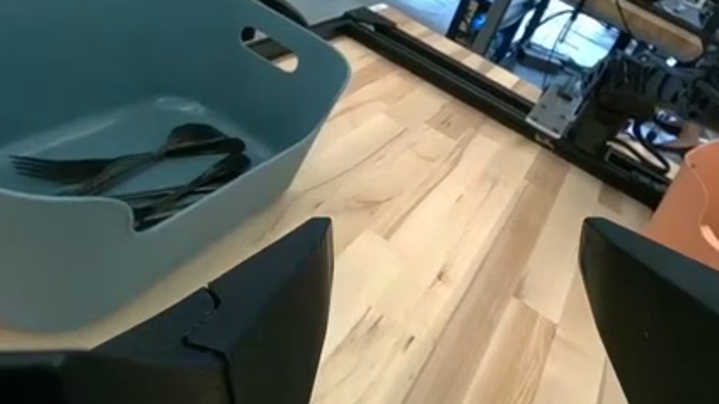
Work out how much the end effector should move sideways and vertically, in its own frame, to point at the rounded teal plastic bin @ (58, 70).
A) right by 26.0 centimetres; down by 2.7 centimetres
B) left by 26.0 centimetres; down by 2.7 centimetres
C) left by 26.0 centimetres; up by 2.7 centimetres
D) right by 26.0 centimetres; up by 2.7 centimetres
B
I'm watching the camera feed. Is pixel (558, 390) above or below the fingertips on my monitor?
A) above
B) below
B
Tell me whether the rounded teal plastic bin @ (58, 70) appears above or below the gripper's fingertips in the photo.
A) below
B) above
B
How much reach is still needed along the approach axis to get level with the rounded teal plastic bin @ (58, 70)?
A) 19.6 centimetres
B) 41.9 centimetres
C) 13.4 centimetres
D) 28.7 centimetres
D
